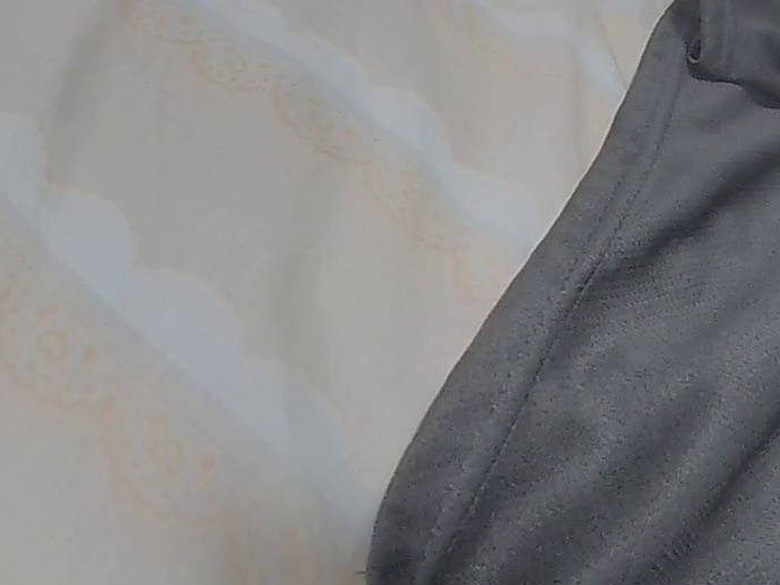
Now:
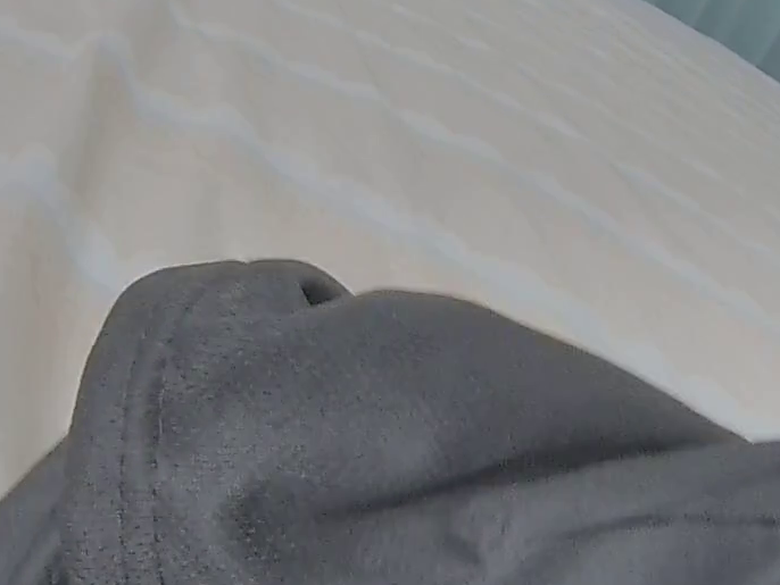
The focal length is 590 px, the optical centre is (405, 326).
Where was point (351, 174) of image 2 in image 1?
out of view
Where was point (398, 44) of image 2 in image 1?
out of view
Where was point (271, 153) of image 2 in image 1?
out of view
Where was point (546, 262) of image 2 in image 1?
out of view
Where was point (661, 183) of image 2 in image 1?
out of view
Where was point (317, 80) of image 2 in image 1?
out of view
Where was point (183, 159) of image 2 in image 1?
out of view
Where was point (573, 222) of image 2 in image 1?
out of view
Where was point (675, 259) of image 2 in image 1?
out of view
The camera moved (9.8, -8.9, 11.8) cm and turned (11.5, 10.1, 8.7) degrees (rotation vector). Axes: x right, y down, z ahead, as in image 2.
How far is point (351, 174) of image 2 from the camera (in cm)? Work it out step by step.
Match in image 1: out of view, so can't triangulate
Estimated depth ≈ 20.4 cm
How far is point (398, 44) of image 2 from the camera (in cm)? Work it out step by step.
Match in image 1: out of view, so can't triangulate
Estimated depth ≈ 31.2 cm
